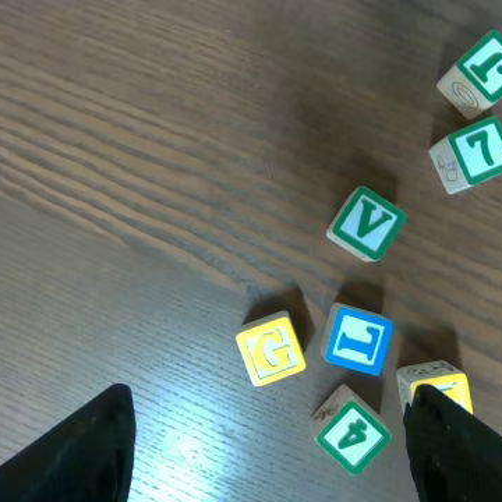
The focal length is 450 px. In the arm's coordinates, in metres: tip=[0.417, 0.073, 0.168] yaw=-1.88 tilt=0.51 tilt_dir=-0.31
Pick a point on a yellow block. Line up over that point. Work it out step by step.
Yellow block: at (271, 350)
Going straight down, the gripper lands at: (265, 329)
Offset right in the picture ≈ 0.004 m
Offset up in the picture ≈ -0.011 m
Picture right, in the arm's axes = (cos(yaw), sin(yaw)) = (cos(-1.88), sin(-1.88)) = (-0.304, -0.953)
Picture up, in the arm's axes = (-sin(yaw), cos(yaw)) = (0.953, -0.304)
Move = offset right × picture right + offset up × picture up = 0.004 × (-0.304, -0.953) + (-0.011) × (0.953, -0.304) = (-0.012, 0.000) m
New position = tip + move = (0.417, 0.073) + (-0.012, 0.000) = (0.405, 0.073) m
Distance to move = √((-0.012)² + 0.000²) = 0.012 m
Lined up before the move (within 0.02 m)? 0.012 < 0.02, so yes
